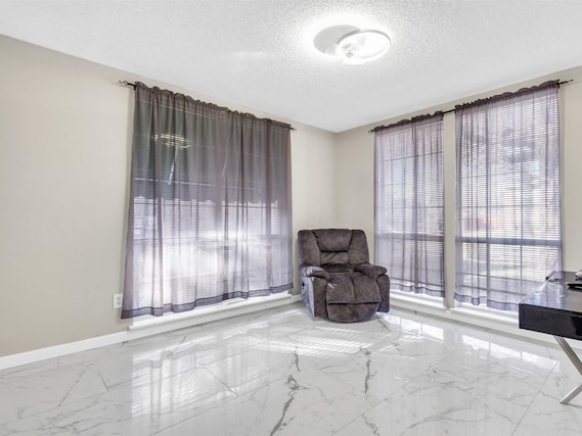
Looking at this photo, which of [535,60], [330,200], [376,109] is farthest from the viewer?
[330,200]

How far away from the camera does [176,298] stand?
9.79ft

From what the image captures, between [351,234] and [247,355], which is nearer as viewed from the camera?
[247,355]

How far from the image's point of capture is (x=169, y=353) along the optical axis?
8.43ft

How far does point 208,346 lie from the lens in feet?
8.84

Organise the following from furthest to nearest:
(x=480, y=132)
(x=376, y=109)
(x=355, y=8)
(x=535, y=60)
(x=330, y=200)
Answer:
(x=330, y=200) > (x=376, y=109) > (x=480, y=132) > (x=535, y=60) > (x=355, y=8)

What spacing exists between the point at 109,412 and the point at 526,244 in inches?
138

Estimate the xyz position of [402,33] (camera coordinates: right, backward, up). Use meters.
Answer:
(0.79, -2.09, 1.31)

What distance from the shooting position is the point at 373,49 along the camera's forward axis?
86.6 inches

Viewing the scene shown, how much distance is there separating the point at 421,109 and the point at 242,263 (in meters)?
2.83

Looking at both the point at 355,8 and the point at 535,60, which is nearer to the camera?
the point at 355,8

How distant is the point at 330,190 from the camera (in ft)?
15.1

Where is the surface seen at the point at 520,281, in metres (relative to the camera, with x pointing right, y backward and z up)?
(2.18, -2.76, -0.60)

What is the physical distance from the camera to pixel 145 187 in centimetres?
284

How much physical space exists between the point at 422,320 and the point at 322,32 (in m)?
3.00

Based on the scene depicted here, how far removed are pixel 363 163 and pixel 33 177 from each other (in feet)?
11.7

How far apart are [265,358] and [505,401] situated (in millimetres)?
1653

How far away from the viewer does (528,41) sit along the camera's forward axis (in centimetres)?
216

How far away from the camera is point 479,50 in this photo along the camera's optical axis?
7.52 feet

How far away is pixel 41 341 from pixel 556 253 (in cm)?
436

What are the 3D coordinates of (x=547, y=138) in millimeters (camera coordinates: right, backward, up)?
(2332, -2626, 724)

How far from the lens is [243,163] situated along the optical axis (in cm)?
351
